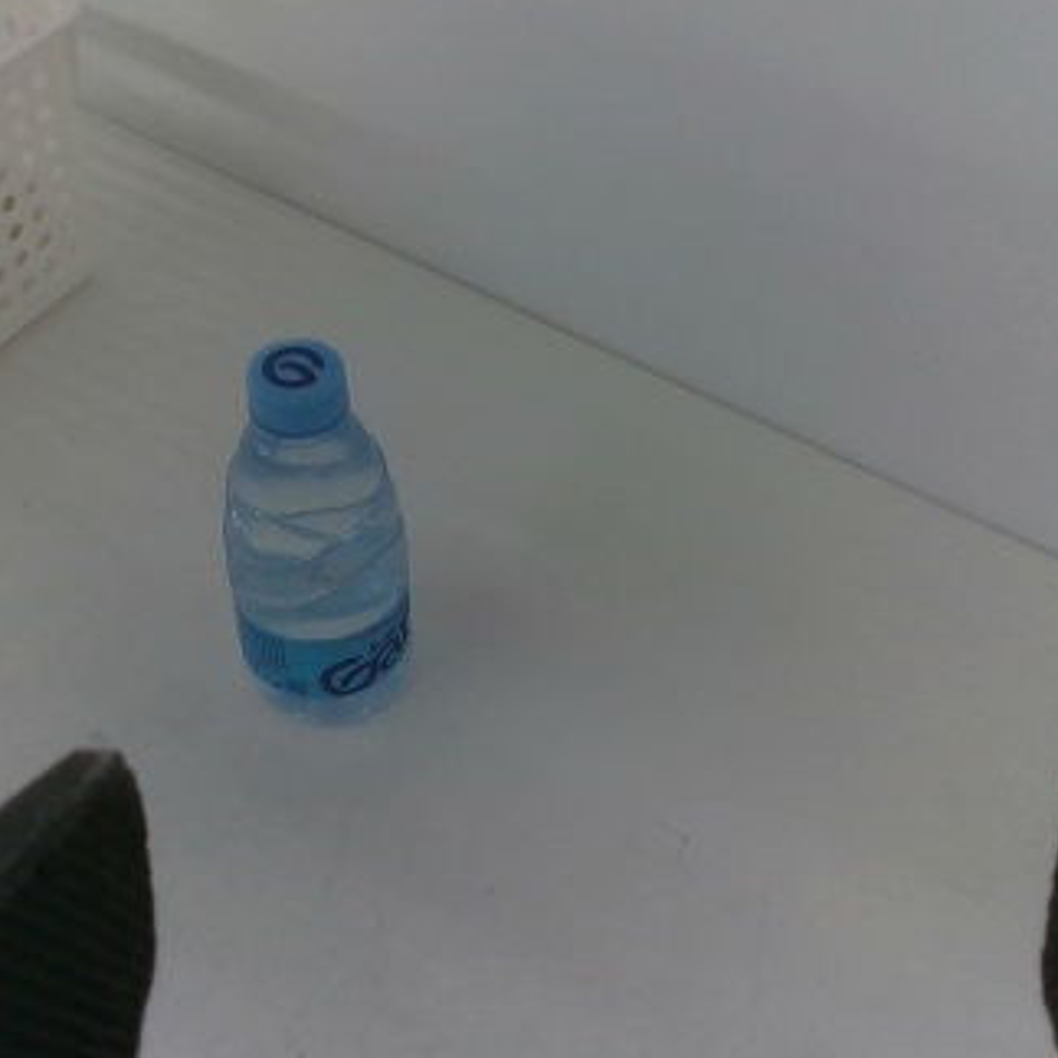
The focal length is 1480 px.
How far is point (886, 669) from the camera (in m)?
0.597
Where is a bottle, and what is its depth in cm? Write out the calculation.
Pixel: (312, 522)
Opposite edges: (228, 542), (400, 521)
Size in the image = √((400 - 228)² + (542 - 521)²) = 173 px
Physical size ≈ 5.9 cm
Depth = focal length · physical size / size in the image = 1480 · 5.9 / 173 = 50.5 cm
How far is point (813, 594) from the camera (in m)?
0.623
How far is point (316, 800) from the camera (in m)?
0.541
